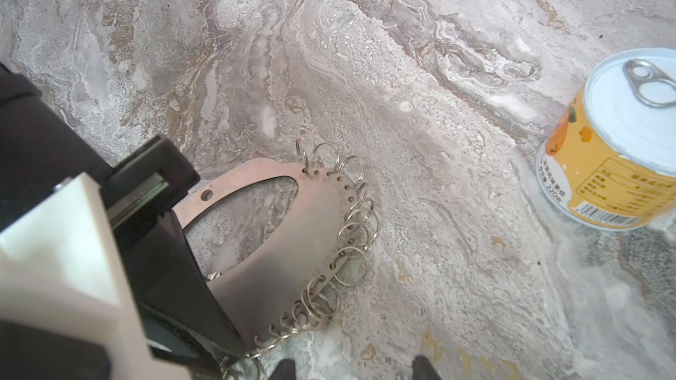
[request] Which sideways error, right or left from the camera's view, does the gripper have when the white-lidded orange can located at x=666, y=123 is the reference?
[reply] Left.
[request] If the camera pans left, does the white-lidded orange can located at x=666, y=123 leave the frame later or earlier than whatever is at the centre right now?
[reply] Earlier.
